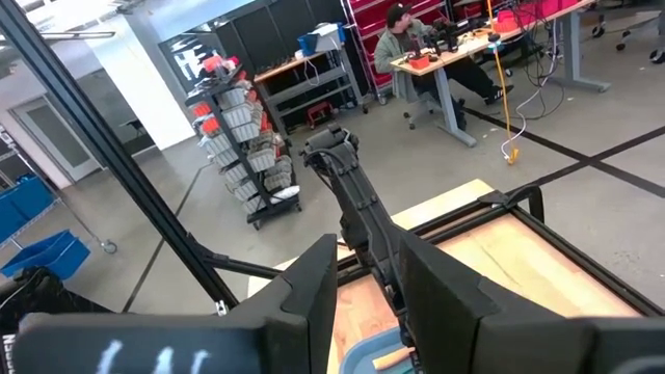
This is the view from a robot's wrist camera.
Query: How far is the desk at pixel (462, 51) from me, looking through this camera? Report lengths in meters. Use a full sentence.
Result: From the lens, the desk at pixel (462, 51) is about 2.49 m away.
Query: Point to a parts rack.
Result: (244, 156)
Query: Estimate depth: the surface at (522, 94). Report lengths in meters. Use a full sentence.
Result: The camera's distance to the surface at (522, 94) comes out to 3.31 m.
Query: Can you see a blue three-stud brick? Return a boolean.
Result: false
